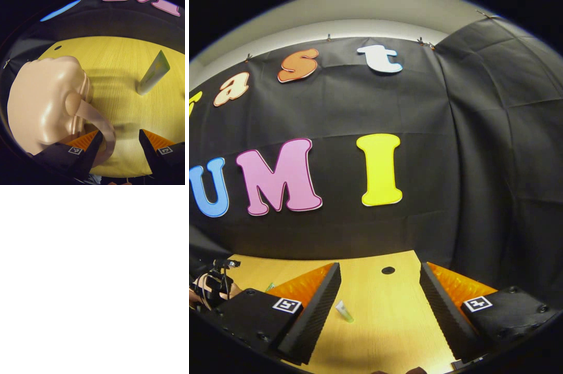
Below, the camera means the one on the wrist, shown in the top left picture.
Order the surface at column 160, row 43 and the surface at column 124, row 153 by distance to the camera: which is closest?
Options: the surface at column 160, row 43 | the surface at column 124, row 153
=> the surface at column 124, row 153
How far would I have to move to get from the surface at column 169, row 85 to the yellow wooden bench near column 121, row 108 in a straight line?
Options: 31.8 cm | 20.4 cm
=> 20.4 cm
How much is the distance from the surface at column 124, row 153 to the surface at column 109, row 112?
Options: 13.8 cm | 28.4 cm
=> 13.8 cm
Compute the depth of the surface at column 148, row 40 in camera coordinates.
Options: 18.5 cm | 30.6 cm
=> 30.6 cm
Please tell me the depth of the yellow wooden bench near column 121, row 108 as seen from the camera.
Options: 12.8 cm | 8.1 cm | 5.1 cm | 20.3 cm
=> 20.3 cm
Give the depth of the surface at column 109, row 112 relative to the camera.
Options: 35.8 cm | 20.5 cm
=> 20.5 cm
